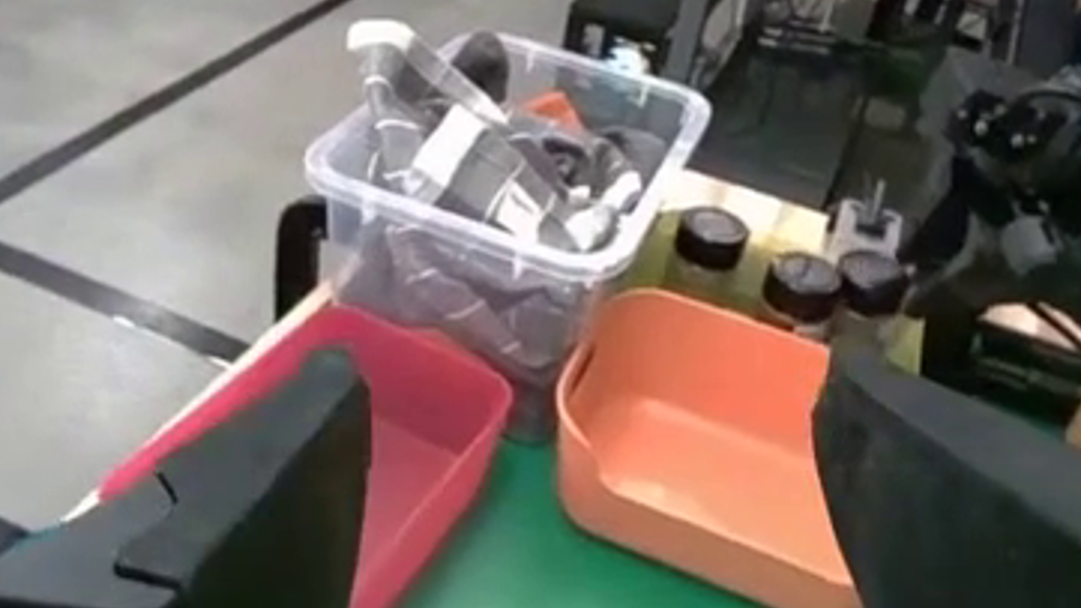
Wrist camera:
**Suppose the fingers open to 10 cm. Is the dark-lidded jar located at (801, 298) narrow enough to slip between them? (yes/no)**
yes

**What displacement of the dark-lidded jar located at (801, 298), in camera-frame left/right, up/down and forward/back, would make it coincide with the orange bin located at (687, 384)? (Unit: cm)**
left by 6.2 cm, then down by 5.6 cm, then forward by 3.0 cm

